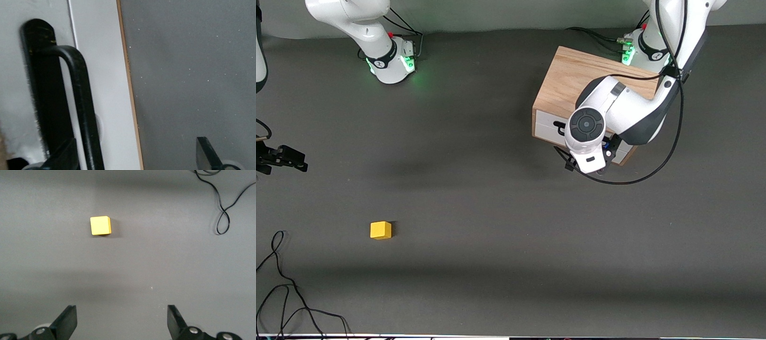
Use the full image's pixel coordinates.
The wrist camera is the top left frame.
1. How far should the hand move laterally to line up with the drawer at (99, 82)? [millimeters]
Left 44 millimeters
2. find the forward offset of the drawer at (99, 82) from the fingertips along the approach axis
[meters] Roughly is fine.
Approx. 0.06 meters
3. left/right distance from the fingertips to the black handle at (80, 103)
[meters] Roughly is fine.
Left 0.04 meters
